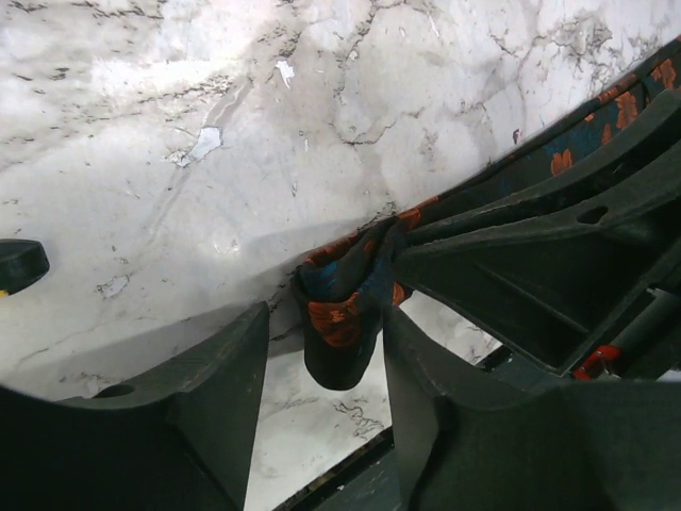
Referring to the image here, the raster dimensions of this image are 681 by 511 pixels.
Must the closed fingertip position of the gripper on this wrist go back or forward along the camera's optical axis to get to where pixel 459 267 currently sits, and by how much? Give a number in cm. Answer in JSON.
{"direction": "forward", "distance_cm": 2.1}

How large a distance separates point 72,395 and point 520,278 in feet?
0.519

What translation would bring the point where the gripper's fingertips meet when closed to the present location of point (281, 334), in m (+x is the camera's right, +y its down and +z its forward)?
(-0.018, 0.011, 0.019)

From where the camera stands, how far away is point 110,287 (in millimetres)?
125

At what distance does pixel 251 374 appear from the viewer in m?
0.118

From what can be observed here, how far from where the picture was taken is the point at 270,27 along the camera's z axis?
5.75 inches

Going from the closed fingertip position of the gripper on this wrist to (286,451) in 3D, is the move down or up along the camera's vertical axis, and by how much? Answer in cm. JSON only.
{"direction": "down", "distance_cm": 6.4}

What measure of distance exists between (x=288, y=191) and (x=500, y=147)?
0.508 ft

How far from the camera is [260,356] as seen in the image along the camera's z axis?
130mm

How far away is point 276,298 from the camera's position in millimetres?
164

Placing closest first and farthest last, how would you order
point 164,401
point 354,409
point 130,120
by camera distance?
point 164,401 < point 130,120 < point 354,409

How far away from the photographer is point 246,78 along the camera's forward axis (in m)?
0.143

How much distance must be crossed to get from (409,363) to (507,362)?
0.240 meters

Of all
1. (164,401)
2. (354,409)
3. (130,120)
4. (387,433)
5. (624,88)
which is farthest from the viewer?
(624,88)

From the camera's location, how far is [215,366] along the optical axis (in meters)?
0.089

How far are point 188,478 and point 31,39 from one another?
11.2cm

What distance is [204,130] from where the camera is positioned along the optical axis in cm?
13.6

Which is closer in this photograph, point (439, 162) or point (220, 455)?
point (220, 455)

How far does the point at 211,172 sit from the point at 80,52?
47 millimetres

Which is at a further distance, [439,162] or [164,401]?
[439,162]

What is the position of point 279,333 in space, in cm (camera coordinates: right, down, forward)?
(-2.6, 2.9, 16.7)

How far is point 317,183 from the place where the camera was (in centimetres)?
16.9

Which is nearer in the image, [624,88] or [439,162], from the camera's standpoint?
[439,162]

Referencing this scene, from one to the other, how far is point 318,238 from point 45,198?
9.4 cm

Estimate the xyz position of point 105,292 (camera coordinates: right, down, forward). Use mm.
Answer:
(-71, 9, 124)

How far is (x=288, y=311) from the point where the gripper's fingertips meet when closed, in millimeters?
25

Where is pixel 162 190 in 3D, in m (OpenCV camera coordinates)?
(-0.057, -0.022, 0.131)
